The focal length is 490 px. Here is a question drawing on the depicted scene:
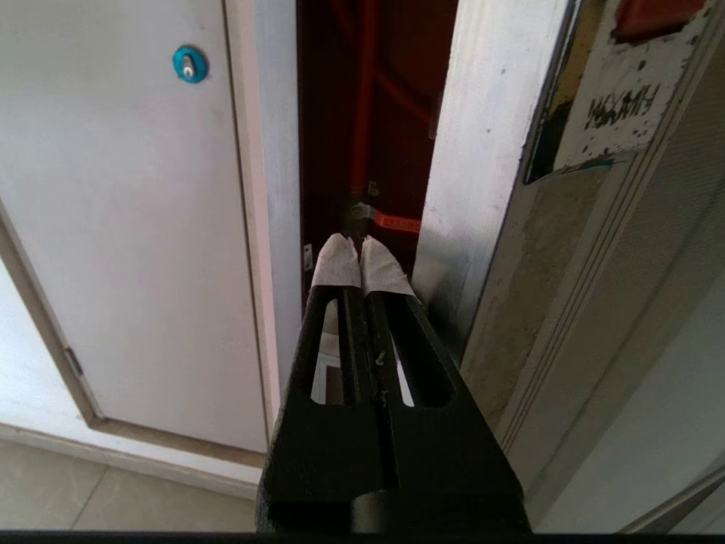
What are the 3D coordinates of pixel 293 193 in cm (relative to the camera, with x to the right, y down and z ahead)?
(-7.3, -8.1, 50.5)

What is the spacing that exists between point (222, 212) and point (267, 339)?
283mm

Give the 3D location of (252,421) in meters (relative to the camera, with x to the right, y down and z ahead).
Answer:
(-0.280, 0.377, 1.218)

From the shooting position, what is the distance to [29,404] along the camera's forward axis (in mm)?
1331

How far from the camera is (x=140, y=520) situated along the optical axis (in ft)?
4.366

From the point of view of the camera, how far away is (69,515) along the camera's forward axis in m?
1.328

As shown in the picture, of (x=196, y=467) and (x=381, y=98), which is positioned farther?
(x=196, y=467)

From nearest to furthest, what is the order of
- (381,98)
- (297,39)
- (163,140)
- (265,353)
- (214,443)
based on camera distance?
(297,39) → (381,98) → (163,140) → (265,353) → (214,443)

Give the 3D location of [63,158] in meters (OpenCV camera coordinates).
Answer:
(-0.515, -0.196, 0.798)

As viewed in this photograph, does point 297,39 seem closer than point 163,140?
Yes

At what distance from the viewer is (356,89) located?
0.528 metres

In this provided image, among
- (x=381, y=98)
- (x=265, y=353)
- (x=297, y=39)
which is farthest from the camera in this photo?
(x=265, y=353)

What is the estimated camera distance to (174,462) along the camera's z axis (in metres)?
1.374

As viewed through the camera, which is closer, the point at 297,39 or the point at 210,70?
the point at 297,39

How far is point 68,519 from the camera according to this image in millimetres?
1319

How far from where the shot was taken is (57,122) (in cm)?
75.3

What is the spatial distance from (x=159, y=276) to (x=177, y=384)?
360 mm

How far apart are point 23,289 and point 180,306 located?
1.229 ft

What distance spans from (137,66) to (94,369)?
2.745ft

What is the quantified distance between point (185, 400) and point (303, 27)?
1.020 m

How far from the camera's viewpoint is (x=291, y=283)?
0.588 m

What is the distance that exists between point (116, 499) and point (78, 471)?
0.547ft

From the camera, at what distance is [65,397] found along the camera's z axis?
1.266 metres
